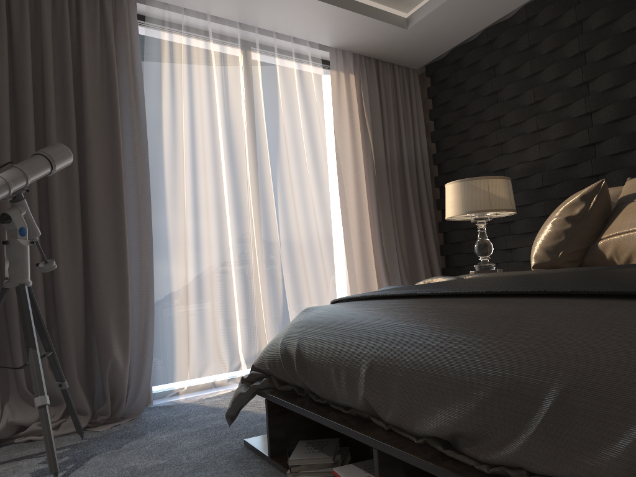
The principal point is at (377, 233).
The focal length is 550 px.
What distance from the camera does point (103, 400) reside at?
9.54 feet

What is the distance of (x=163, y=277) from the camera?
10.9 feet

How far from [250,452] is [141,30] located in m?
3.05

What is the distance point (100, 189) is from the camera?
9.98 ft

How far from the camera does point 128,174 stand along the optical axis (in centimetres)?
320

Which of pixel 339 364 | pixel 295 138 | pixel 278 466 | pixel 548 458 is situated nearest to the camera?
pixel 548 458

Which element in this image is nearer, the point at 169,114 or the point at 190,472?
the point at 190,472

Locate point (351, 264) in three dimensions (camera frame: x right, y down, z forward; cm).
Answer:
(-20, 25, 426)

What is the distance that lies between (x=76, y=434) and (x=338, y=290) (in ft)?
6.52

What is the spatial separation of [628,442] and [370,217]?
11.9 feet

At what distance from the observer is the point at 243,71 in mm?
3890

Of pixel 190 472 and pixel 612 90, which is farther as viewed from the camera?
pixel 612 90

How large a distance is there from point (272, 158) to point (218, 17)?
3.37 ft

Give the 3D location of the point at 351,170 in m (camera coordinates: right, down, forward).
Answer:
(-0.21, -0.50, 4.36)

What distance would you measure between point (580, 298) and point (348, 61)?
3617mm

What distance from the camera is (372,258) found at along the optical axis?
4288mm

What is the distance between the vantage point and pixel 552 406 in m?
0.95

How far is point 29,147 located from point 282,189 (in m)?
1.58

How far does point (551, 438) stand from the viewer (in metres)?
0.95

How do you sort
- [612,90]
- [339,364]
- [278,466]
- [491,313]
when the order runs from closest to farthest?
[491,313] → [339,364] → [278,466] → [612,90]

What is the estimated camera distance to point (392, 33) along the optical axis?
4175 mm

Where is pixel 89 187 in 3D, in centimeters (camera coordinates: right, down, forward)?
(-158, -25, 300)

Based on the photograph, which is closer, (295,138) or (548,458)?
(548,458)
